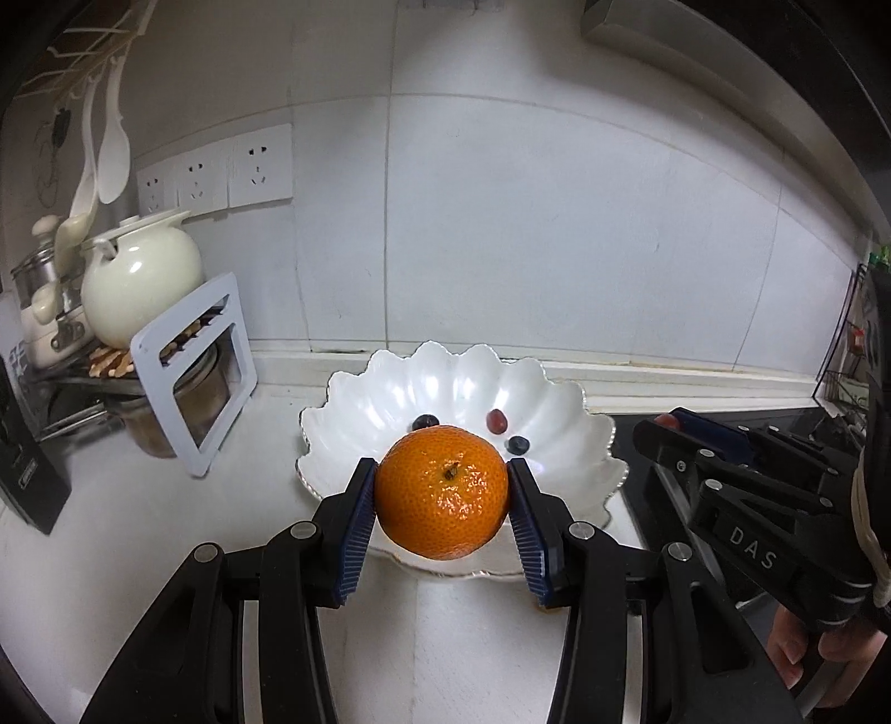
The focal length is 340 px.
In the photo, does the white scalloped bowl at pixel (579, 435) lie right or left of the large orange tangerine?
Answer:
Right
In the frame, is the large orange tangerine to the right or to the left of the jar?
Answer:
Right
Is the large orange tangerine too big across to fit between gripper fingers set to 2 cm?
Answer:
Yep
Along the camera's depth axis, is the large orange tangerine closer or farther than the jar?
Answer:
Closer
